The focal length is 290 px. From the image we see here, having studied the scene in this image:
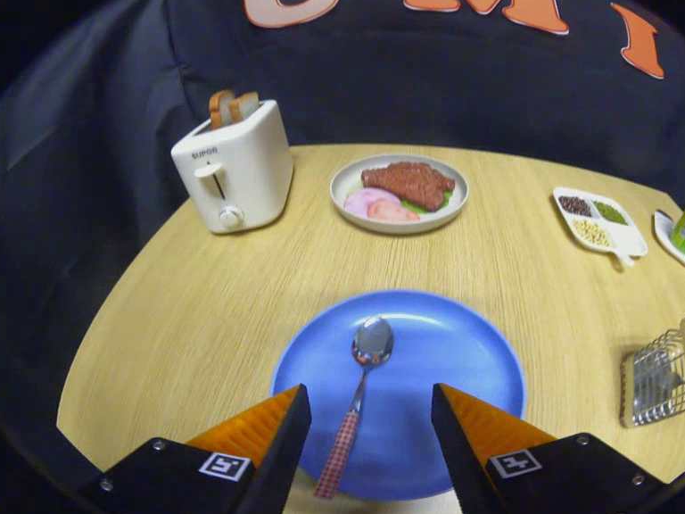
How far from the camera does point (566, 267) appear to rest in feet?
0.936

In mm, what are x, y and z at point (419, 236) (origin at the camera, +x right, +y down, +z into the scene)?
(97, -30, 361)

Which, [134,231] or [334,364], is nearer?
[334,364]

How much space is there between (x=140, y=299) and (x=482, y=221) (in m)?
0.496

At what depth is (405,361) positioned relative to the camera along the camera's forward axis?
23.1 centimetres

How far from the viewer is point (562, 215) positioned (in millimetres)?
362

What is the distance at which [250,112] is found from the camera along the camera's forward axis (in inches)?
14.28

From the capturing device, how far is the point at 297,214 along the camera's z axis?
430 millimetres

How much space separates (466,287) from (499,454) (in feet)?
0.795

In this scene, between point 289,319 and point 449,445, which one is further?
point 289,319

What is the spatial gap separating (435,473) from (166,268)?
0.430 m

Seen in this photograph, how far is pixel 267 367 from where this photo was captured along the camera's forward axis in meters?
0.250

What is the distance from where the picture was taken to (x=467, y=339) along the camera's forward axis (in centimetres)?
23.1

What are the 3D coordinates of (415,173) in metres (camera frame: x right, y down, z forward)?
(0.108, -0.148, 0.421)

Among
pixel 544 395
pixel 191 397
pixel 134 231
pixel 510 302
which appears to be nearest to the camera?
pixel 544 395

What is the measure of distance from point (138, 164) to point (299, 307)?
0.711m

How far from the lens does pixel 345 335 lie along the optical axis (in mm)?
254

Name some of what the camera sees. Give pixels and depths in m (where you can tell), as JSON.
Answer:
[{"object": "small saucer", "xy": [666, 231]}, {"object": "white toaster", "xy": [235, 168], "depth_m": 0.324}, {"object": "wooden table", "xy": [194, 316], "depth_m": 0.306}]
